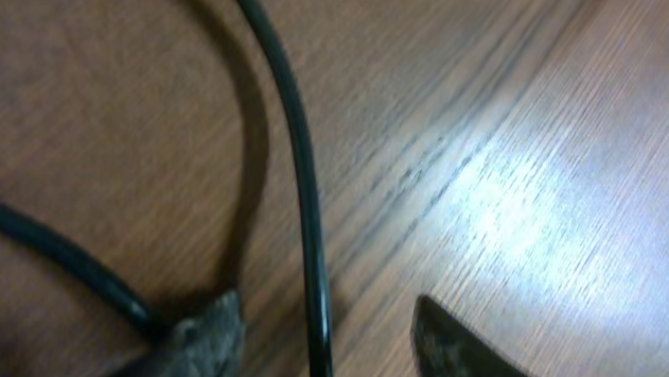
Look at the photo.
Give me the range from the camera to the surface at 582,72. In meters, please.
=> 0.152m.
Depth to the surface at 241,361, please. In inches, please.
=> 4.0in.
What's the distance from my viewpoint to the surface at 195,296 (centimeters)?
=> 10.1cm.
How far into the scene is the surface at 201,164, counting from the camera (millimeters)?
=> 103mm.
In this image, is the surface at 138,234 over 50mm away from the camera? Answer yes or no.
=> Yes.
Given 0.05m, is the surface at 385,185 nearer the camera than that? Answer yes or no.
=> No.
